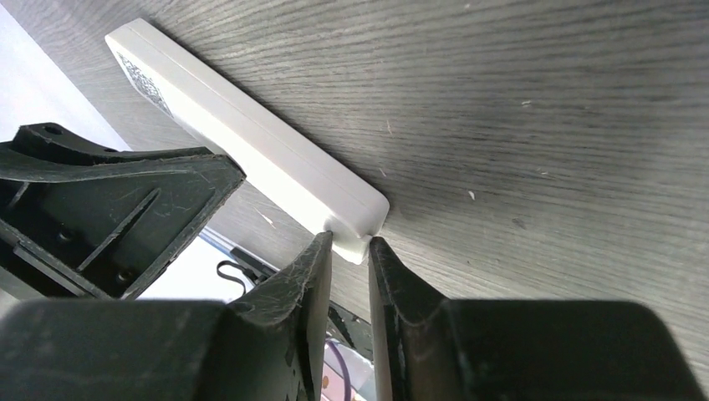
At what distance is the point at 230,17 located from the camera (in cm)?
12.6

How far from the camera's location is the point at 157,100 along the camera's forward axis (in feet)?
0.573

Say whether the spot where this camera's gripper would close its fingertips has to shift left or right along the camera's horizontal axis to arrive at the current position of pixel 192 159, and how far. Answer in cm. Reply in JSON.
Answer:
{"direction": "left", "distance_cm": 7.0}

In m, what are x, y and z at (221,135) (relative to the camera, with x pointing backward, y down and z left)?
(-0.152, -0.028, 0.057)

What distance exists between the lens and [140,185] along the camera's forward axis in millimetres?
161

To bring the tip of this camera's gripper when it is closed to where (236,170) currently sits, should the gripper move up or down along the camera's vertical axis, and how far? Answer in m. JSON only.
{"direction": "up", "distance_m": 0.031}

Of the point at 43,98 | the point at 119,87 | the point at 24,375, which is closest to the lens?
the point at 24,375

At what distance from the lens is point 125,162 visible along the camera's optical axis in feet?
0.540

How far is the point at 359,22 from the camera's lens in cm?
9.1

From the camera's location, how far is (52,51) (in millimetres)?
369

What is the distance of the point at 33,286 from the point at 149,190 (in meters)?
0.060

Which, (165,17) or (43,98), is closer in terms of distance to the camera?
(165,17)

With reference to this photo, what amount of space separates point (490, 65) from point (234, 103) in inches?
4.22

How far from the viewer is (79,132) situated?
1.571 ft

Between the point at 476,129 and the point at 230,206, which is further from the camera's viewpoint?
the point at 230,206

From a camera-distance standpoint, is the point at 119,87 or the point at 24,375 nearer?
the point at 24,375

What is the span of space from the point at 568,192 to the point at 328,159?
0.276ft

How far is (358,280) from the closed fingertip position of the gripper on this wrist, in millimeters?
93

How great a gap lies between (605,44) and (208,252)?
0.684 m

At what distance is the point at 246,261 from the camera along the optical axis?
0.439 metres

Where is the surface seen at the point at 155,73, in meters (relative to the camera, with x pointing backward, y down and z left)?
(-0.153, -0.055, 0.086)

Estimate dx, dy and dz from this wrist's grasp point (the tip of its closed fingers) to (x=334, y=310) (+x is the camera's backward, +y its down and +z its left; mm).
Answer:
(-187, 84, 17)

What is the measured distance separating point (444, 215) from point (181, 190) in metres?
0.116

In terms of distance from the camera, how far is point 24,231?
14.9 centimetres

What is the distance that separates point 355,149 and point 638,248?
8.7cm

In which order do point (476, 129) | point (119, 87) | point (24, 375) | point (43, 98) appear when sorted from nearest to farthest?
point (24, 375) → point (476, 129) → point (119, 87) → point (43, 98)

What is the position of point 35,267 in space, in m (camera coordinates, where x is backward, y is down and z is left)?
(-0.154, 0.028, 0.138)
